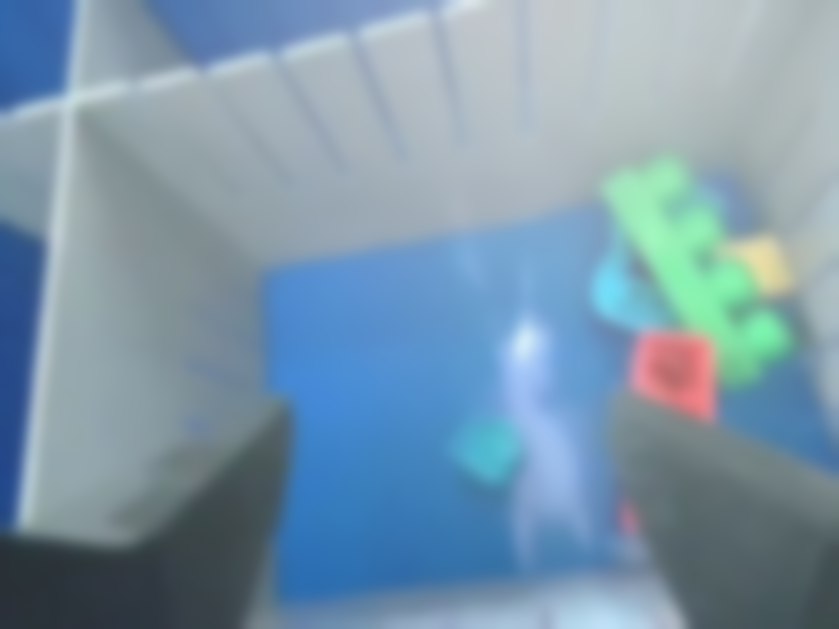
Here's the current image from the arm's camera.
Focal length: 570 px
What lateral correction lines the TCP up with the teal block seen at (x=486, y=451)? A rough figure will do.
4 cm to the right, roughly.
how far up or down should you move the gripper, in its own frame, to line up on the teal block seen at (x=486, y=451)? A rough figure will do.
I'd say 12 cm down.
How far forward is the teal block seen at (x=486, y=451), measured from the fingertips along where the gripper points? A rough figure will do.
Something like 18 cm.
